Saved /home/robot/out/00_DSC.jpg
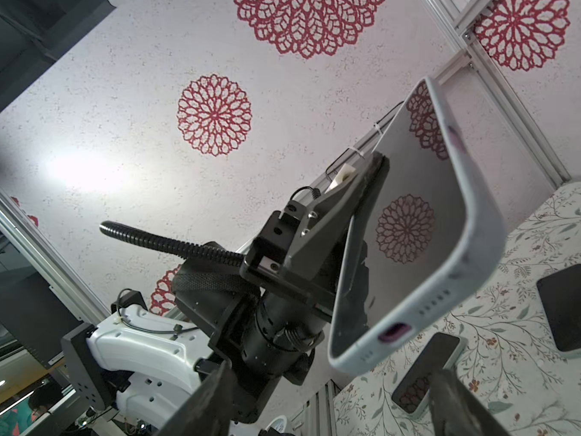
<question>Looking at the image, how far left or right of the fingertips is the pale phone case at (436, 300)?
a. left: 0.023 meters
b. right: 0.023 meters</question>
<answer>b. right: 0.023 meters</answer>
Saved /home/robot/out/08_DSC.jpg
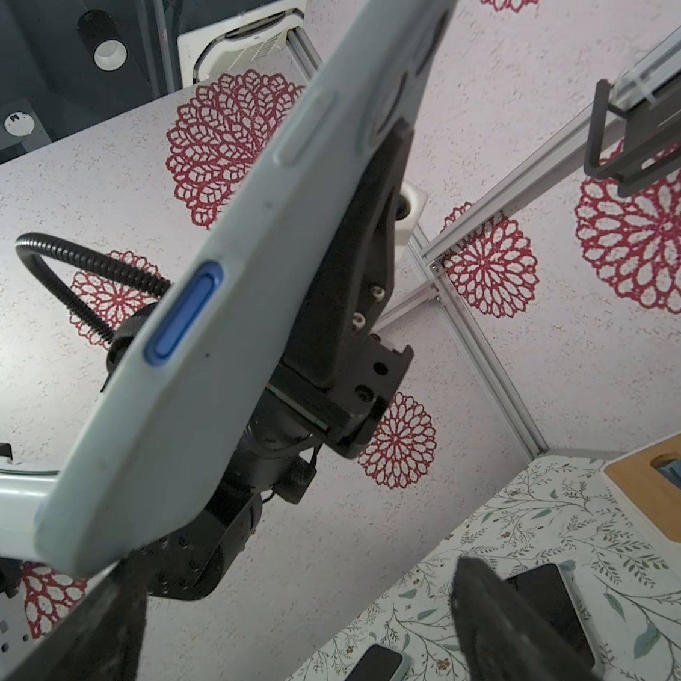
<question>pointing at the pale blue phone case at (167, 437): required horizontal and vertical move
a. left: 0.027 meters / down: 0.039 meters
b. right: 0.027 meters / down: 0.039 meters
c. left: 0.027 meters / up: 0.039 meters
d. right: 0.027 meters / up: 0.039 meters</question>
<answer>c. left: 0.027 meters / up: 0.039 meters</answer>
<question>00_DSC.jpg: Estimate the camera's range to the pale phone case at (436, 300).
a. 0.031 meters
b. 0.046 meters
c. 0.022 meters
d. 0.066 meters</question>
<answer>d. 0.066 meters</answer>
